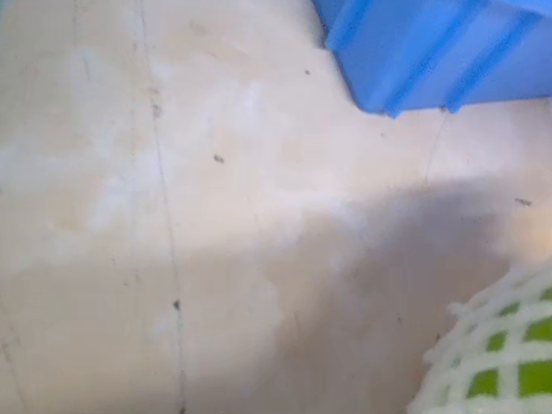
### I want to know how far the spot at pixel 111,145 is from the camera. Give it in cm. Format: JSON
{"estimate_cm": 13.0}

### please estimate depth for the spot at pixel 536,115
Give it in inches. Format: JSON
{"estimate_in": 7.0}

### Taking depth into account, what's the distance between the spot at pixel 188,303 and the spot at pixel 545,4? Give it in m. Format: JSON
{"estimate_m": 0.093}

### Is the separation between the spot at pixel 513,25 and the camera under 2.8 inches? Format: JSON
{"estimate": false}

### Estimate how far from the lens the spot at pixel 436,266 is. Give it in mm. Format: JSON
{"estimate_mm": 141}

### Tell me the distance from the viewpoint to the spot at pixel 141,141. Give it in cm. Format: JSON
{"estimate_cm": 13.3}

